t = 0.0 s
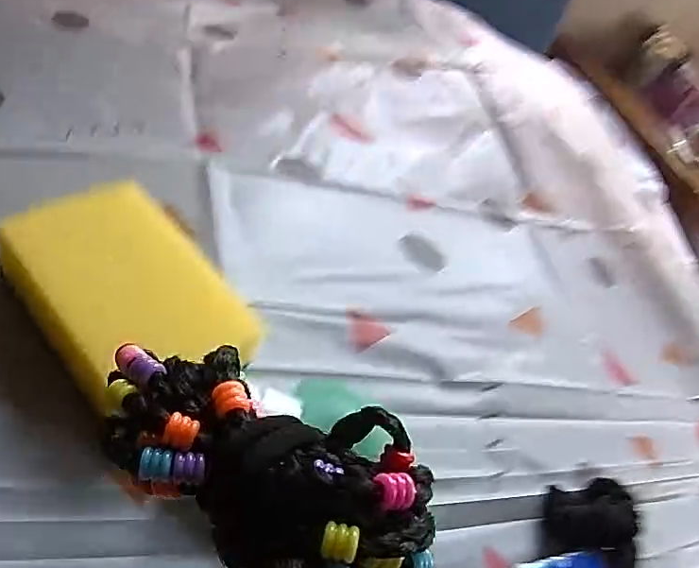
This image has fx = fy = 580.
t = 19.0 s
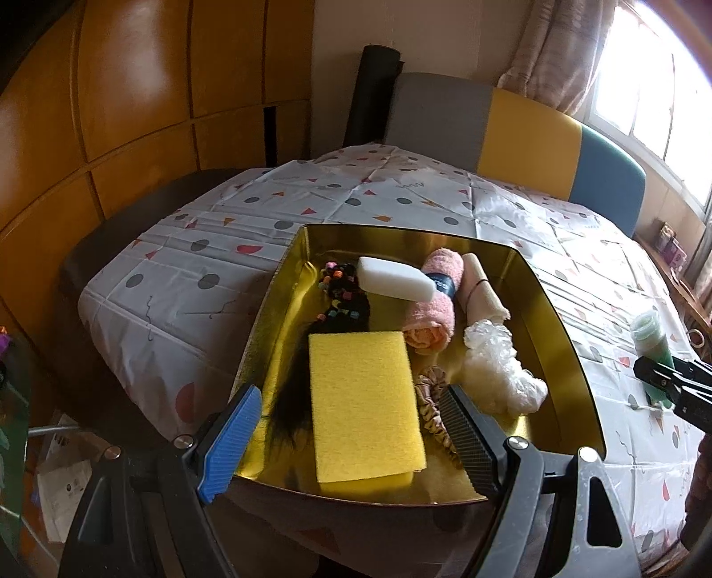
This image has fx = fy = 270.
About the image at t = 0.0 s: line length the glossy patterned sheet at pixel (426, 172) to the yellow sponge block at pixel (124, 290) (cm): 27
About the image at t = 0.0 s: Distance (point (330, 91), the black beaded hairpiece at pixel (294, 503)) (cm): 41
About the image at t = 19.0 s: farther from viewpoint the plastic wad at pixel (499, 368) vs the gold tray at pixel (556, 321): gold tray
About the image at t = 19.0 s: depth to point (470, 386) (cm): 21
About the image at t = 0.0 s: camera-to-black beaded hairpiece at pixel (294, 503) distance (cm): 10
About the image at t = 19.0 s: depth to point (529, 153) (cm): 71
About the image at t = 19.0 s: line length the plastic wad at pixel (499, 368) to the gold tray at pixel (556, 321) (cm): 10
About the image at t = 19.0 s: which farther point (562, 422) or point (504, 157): point (504, 157)
